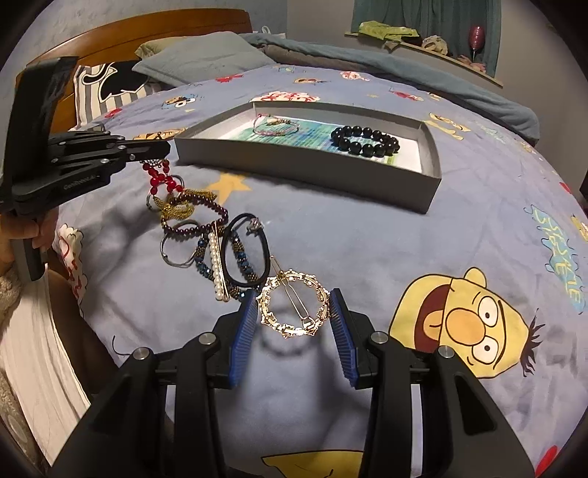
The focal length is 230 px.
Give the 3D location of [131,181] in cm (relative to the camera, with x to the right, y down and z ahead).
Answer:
(-20.7, -7.8, 23.3)

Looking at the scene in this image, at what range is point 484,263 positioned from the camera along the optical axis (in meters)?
0.13

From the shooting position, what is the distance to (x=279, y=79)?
664 millimetres

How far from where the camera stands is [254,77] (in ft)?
2.19

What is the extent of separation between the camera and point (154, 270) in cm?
17.4

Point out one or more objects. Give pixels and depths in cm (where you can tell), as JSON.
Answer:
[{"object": "gold ring hair clip", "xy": [294, 308]}, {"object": "gray tray", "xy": [305, 166], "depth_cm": 18.8}, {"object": "black bead bracelet", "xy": [364, 140]}, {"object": "red bead strand", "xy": [161, 180]}, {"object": "bedspread", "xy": [367, 243], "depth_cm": 15.5}]

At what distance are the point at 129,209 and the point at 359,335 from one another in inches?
10.27

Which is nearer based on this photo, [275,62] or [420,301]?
[420,301]

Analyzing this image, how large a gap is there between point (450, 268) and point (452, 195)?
0.338ft

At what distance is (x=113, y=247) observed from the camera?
18.4 centimetres

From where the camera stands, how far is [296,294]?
145mm

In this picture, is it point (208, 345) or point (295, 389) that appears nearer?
point (208, 345)

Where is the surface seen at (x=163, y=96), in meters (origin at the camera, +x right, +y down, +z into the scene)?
(-0.428, -0.487, 0.555)

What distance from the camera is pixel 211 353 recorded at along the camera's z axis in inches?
2.70

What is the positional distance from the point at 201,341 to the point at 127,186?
25.9 cm

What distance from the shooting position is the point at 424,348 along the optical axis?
11.4 centimetres

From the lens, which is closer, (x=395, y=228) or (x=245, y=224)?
(x=395, y=228)

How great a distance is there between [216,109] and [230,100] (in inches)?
2.98
